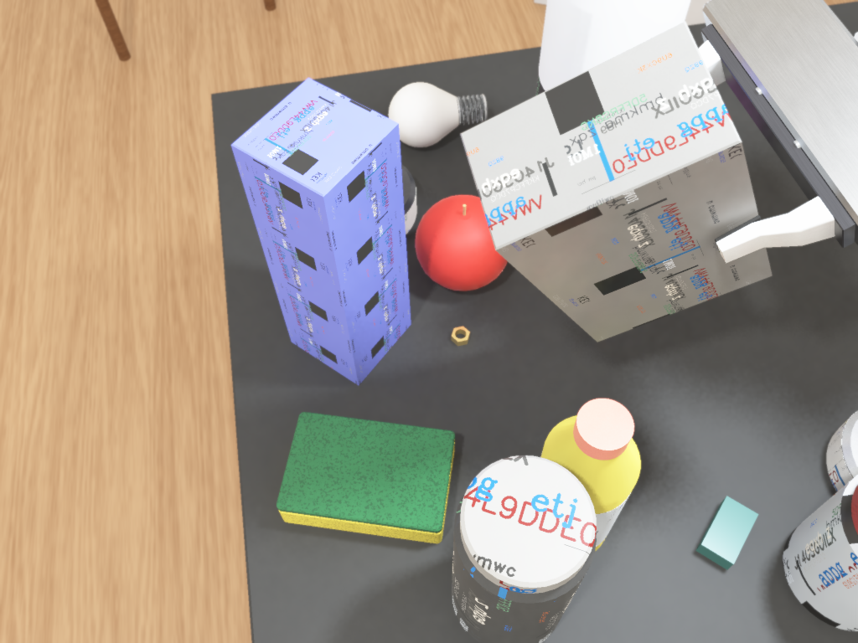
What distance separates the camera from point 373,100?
0.774 meters

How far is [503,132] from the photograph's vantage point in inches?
13.87

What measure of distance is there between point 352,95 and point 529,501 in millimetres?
504

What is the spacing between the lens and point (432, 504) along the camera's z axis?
20.75 inches

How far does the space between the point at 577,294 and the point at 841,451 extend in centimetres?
26.5

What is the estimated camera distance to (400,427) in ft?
1.827

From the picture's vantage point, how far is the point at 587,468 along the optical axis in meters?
0.434

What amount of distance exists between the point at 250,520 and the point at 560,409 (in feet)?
0.772

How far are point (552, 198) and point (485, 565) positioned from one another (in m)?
0.177

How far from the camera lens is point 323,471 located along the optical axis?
0.540m

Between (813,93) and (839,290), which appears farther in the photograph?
(839,290)

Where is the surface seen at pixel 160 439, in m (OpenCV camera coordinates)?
(-0.468, 0.205, 1.400)

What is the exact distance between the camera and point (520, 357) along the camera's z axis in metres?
0.619

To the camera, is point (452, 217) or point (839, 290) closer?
point (452, 217)

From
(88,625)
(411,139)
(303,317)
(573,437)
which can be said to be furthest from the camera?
(88,625)

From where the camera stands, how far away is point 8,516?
1.329 metres

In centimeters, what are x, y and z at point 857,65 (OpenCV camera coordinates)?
(19.3, -11.5, 36.3)
